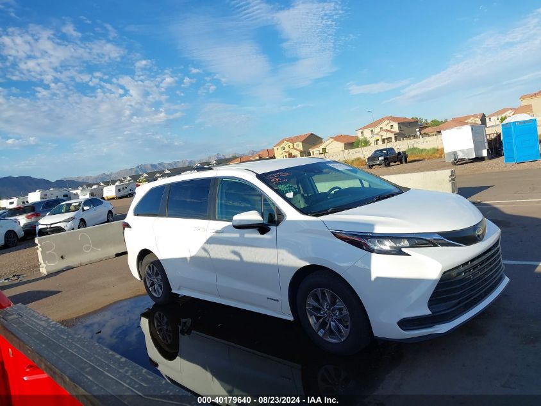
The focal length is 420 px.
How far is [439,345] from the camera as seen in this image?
3.72m

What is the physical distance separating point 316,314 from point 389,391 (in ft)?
2.95

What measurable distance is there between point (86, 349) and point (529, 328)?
3602 millimetres

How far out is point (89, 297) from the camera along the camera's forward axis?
729cm

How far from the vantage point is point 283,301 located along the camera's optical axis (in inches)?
159

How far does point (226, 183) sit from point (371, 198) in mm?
1667

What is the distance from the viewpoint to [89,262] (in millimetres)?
10543

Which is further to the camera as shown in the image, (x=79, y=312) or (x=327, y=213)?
(x=79, y=312)

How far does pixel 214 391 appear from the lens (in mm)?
3532

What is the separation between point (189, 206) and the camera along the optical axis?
17.5 ft

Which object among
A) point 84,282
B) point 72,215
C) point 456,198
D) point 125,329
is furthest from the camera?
point 72,215

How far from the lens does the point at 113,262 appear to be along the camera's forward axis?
34.0ft

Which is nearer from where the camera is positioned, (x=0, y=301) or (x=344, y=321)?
(x=0, y=301)

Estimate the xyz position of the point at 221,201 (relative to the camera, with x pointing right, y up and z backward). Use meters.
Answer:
(-0.57, 0.01, -4.86)

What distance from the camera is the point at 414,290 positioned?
3253 millimetres

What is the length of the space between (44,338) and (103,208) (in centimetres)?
1831

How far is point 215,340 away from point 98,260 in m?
7.24

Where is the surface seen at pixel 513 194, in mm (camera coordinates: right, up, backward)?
(6627, 227, -11331)

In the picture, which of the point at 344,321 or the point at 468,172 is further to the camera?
the point at 468,172

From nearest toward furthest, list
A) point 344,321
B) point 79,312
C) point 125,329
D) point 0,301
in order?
point 0,301
point 344,321
point 125,329
point 79,312

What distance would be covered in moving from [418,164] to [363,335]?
31.6 metres

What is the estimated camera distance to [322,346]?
12.6 ft

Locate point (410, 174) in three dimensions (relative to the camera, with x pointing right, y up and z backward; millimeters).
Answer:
(3876, 780, -11481)
